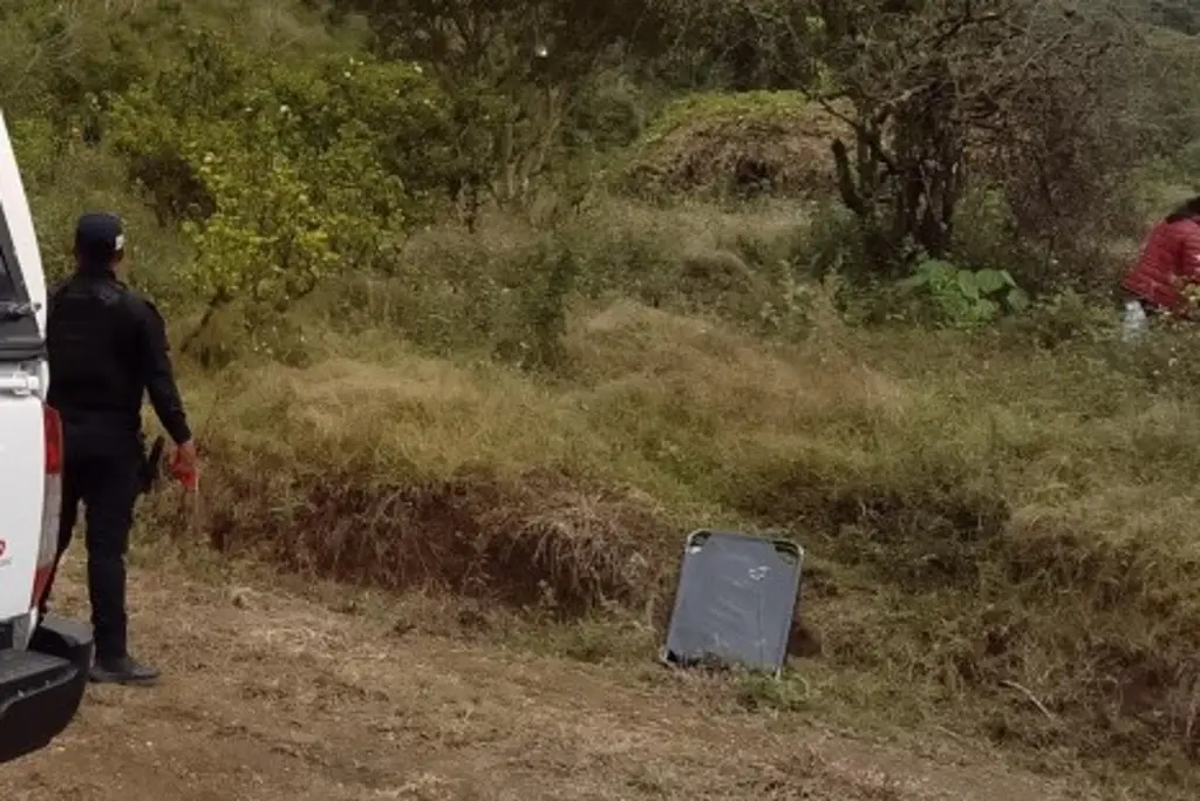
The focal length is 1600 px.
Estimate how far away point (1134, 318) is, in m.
8.492
